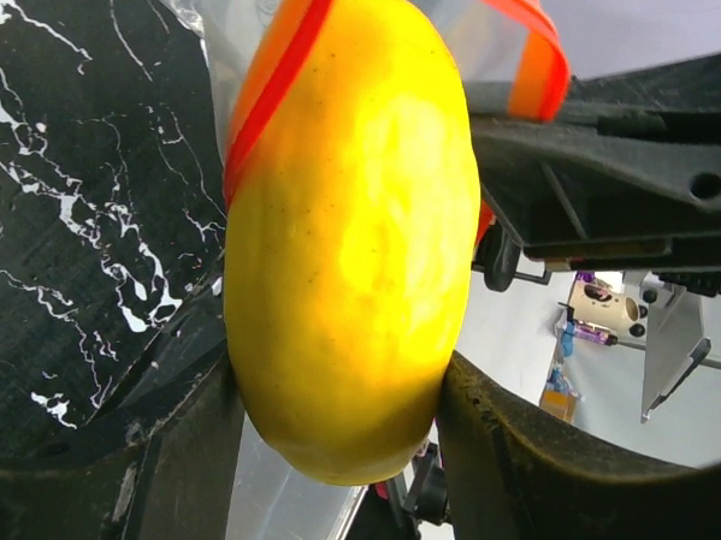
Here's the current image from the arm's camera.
Question: Is the distance from the camera to the spot at pixel (541,116) greater than the distance to the glossy yellow toy fruit @ (355,250)? Return a boolean.
Answer: true

Question: Kindly provide the distance between the spot at pixel (610,320) and the glossy yellow toy fruit @ (355,250).
Answer: 302.4 centimeters

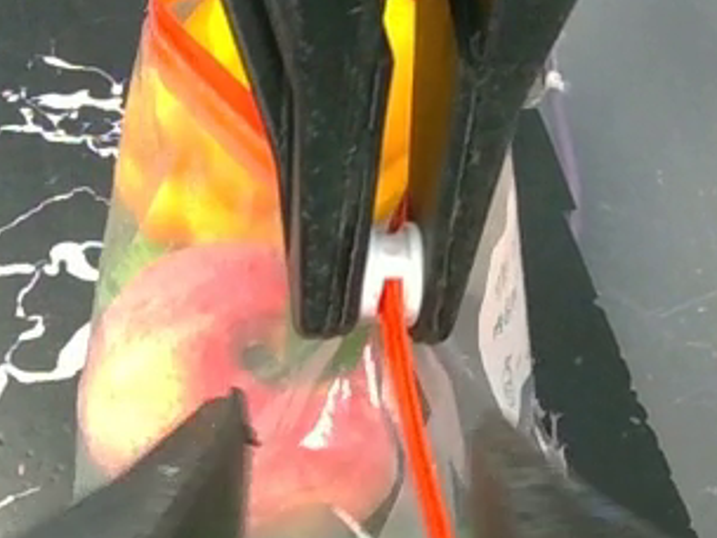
Question: Is the distance from the camera to the spot at pixel (557,114) greater than the distance to the spot at pixel (675,423)? Return a boolean.
Answer: true

Question: Kindly provide the distance between the spot at pixel (45,182) and the spot at pixel (557,114).
Answer: 26.2 centimeters

